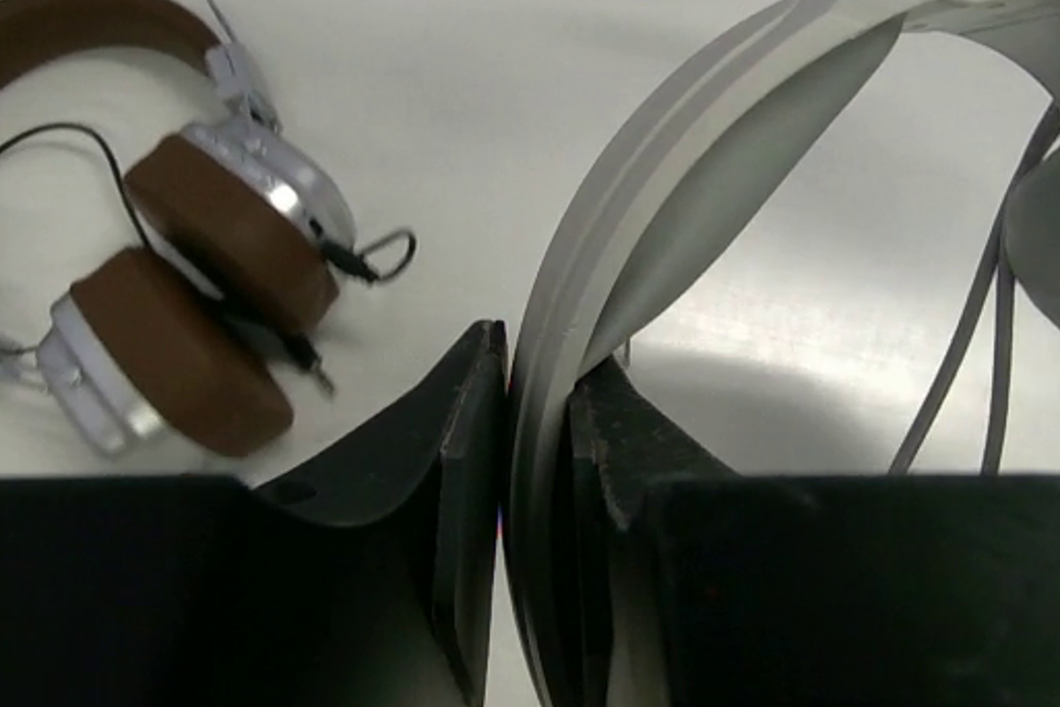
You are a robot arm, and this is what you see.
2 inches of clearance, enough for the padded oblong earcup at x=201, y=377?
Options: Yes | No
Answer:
Yes
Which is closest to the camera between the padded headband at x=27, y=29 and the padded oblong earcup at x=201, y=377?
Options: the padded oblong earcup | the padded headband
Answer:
the padded oblong earcup
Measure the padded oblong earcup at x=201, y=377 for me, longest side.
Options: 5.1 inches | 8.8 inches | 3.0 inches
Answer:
3.0 inches
